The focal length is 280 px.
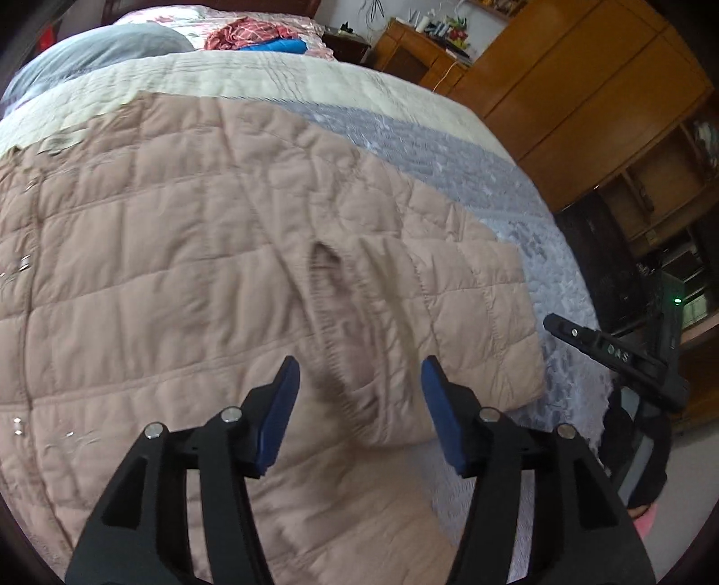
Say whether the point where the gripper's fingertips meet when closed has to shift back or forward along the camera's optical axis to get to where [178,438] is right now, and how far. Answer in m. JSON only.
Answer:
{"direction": "back", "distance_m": 0.067}

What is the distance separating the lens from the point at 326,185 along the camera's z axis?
0.191 metres

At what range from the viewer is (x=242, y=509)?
0.043 m

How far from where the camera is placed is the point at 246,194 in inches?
6.28

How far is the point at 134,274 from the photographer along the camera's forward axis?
110 mm

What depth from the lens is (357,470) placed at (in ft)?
0.408

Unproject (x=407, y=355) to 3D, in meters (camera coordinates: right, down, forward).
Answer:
(0.026, 0.034, 0.150)

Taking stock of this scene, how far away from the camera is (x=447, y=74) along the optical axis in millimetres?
1479

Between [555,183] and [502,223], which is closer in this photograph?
[502,223]

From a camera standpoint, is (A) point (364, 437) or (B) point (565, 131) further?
(B) point (565, 131)

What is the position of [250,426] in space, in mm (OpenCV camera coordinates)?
(-34, 40, 72)

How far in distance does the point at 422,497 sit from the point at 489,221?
0.270 m

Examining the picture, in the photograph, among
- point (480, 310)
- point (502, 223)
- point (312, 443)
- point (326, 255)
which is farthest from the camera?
point (502, 223)

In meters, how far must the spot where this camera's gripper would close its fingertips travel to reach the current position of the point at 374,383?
0.015

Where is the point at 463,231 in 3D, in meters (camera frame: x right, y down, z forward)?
(0.091, -0.057, 0.231)

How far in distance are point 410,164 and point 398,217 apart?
0.082 metres

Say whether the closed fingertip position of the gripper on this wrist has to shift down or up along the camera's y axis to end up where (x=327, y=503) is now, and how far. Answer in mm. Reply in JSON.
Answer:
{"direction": "down", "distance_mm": 71}

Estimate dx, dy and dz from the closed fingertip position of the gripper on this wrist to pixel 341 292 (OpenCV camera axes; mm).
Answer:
(-10, -36, 19)

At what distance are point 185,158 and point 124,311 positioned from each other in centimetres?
11.3

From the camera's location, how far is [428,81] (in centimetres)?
163.8

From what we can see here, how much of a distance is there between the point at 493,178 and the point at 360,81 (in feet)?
0.788

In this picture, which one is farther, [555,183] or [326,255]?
[555,183]

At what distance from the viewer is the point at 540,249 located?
12.35 inches

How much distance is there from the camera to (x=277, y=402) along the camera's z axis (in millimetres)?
88

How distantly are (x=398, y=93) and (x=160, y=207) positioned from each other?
384mm

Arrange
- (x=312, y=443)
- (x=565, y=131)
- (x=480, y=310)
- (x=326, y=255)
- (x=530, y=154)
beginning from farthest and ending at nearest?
(x=530, y=154) > (x=565, y=131) > (x=480, y=310) > (x=326, y=255) > (x=312, y=443)

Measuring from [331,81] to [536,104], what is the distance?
1533 mm
